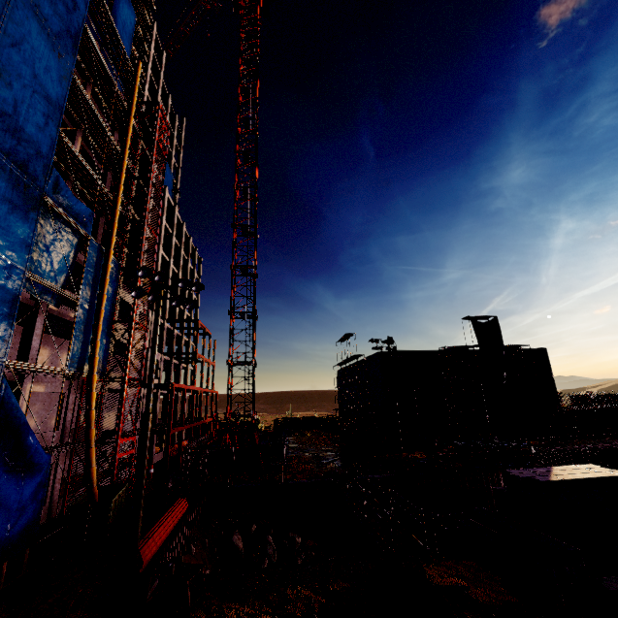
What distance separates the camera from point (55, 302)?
55.0ft

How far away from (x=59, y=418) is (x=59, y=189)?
13.4m

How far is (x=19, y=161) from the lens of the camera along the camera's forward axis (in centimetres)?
1349

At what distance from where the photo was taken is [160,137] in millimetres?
29761

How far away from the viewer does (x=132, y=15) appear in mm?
33700

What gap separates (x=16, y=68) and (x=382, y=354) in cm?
3857

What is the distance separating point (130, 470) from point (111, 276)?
534 inches

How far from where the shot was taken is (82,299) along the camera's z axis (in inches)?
709

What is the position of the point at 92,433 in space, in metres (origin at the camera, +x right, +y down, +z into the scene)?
(-12.01, 6.89, 17.16)

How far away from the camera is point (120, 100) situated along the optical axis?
23197 millimetres

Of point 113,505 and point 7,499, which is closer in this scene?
point 7,499

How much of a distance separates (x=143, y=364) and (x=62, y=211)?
11.9 metres

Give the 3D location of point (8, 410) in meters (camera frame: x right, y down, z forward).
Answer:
(-12.18, 4.12, 12.51)

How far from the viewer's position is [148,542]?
12.8 metres

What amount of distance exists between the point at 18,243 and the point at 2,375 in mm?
5599

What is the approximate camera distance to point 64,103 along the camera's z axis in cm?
1642

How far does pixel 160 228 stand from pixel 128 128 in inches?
569

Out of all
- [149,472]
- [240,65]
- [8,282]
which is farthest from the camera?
[240,65]

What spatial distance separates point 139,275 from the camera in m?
12.1

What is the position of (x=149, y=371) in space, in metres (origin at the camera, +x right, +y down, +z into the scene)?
(-6.42, 2.50, 12.47)

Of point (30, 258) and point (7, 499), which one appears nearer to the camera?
point (7, 499)

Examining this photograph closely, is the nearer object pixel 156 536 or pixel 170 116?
pixel 156 536

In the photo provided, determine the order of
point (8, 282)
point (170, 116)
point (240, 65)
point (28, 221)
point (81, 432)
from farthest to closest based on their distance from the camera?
point (170, 116) > point (240, 65) > point (81, 432) > point (28, 221) > point (8, 282)
